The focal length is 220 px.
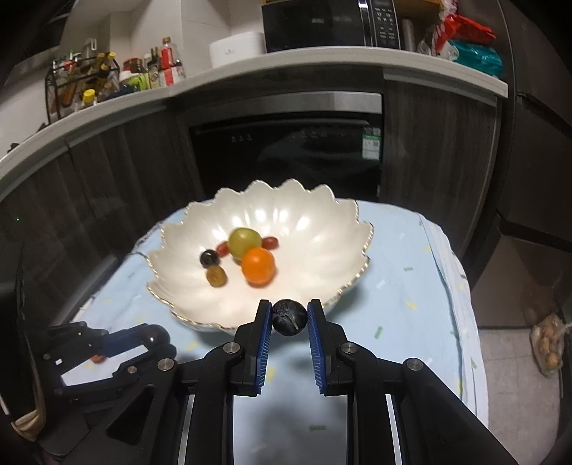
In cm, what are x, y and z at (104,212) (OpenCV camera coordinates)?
(-47.2, -8.7, 41.1)

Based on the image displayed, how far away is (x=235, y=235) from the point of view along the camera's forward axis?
28.1 centimetres

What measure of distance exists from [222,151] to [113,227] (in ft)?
1.284

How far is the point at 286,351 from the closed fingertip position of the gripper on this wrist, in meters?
0.098

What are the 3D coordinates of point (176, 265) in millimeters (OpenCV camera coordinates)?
(-153, 27, 271)

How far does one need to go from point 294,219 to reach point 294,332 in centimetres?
25.2

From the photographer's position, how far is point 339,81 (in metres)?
0.394

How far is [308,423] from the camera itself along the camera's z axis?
0.140m

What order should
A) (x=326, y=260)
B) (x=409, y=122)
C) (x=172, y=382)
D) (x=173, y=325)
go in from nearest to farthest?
1. (x=172, y=382)
2. (x=173, y=325)
3. (x=326, y=260)
4. (x=409, y=122)

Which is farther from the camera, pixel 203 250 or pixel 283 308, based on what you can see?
pixel 203 250

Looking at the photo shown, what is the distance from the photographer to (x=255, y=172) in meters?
0.625

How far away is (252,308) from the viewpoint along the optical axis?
239 mm

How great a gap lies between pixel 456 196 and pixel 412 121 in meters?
0.235

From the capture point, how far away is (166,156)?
0.578 metres

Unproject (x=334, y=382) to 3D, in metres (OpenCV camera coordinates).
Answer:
(0.015, 0.046, 0.063)

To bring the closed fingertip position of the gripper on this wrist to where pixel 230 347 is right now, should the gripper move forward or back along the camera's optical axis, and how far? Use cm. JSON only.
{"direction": "back", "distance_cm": 5.3}

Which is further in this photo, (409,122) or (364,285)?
(409,122)

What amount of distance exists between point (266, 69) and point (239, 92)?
10.2cm

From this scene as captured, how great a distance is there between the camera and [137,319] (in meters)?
0.235

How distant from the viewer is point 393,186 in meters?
0.516

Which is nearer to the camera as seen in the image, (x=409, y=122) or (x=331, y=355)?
(x=331, y=355)

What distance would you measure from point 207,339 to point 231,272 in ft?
0.330

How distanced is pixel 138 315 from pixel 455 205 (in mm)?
735

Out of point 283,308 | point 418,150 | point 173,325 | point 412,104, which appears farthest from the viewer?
point 418,150

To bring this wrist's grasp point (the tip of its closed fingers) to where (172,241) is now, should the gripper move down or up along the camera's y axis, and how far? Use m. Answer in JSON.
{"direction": "up", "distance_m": 0.043}

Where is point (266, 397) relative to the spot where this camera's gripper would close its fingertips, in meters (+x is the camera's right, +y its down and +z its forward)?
(-0.021, 0.099, 0.034)

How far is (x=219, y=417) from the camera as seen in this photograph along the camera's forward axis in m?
0.044
